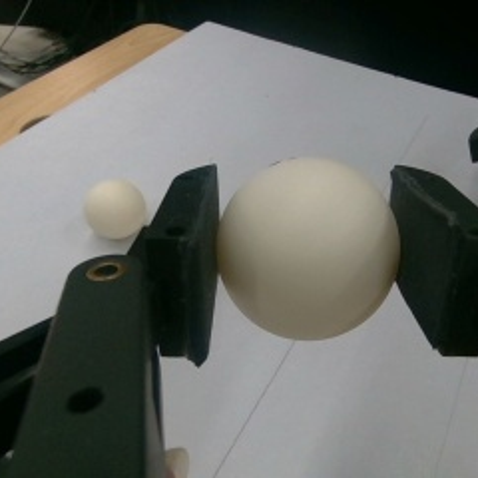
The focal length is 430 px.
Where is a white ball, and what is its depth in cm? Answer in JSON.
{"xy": [114, 204], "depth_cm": 27.6}
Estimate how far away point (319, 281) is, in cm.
9.4
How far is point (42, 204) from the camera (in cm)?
31.8
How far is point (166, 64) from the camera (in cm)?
46.7
